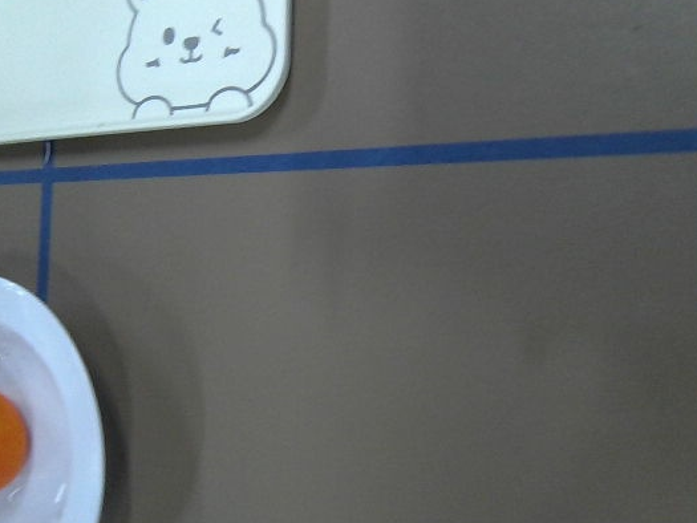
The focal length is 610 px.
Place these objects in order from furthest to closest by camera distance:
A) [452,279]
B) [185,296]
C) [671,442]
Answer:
1. [185,296]
2. [452,279]
3. [671,442]

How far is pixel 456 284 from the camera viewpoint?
29.9 cm

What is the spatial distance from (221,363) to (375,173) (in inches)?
5.45

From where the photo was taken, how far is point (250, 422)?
0.339 metres

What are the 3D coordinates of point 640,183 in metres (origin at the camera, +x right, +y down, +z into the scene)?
(0.127, -0.034, 0.270)

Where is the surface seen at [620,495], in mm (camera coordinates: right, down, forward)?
(118, 101, 265)

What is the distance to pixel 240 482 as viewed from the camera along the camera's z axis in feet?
1.112

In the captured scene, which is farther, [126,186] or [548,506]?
[126,186]

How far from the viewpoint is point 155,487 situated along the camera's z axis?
14.26 inches

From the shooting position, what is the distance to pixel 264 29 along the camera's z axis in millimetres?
350

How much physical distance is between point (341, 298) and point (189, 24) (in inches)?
7.60

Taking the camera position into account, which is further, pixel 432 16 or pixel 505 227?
pixel 432 16

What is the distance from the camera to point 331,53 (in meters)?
0.333

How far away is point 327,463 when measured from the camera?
32.0 cm

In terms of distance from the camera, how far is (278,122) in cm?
34.4

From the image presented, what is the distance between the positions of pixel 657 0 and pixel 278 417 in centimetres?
27.0

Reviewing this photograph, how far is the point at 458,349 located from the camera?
297mm

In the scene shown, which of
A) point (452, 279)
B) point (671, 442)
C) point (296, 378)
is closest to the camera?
point (671, 442)

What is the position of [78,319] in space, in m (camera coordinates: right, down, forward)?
(-0.175, 0.038, 0.394)

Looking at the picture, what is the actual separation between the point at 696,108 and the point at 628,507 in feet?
0.567

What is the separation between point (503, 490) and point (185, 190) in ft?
0.789

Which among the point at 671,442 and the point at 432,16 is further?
the point at 432,16

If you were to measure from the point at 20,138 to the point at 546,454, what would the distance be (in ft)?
1.225
